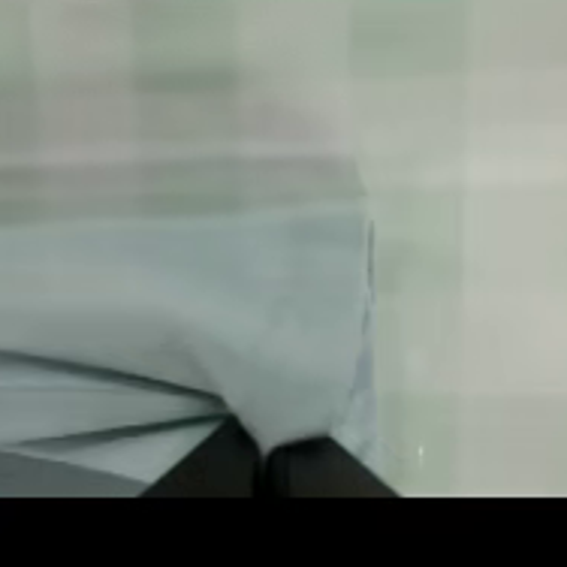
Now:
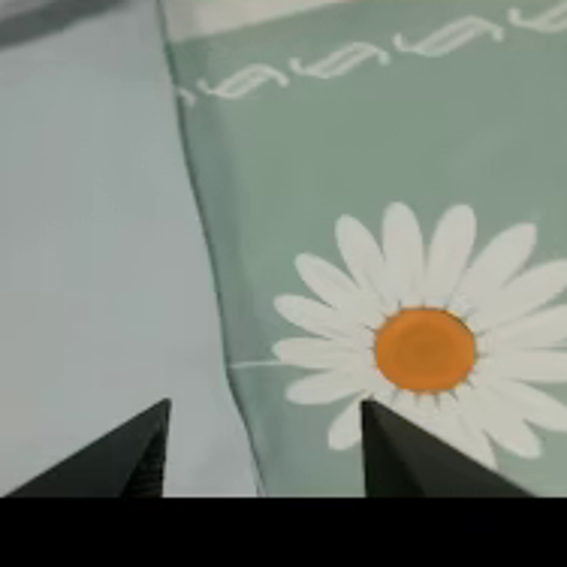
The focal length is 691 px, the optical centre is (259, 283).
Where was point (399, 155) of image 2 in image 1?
out of view
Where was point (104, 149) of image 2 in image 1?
out of view
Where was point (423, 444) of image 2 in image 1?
on the gripper
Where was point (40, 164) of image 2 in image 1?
out of view
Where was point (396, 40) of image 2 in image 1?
out of view
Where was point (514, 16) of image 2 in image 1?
out of view
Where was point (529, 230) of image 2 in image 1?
out of view
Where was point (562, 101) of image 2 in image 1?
out of view
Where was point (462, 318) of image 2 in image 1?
out of view
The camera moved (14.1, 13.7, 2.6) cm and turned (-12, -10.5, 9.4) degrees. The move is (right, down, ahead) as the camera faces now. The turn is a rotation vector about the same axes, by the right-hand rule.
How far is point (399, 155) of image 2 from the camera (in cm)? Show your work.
In image 1: out of view, so can't triangulate
Depth ~ 24.0 cm
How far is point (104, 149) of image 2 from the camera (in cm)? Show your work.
In image 1: out of view, so can't triangulate
Depth ~ 27.3 cm
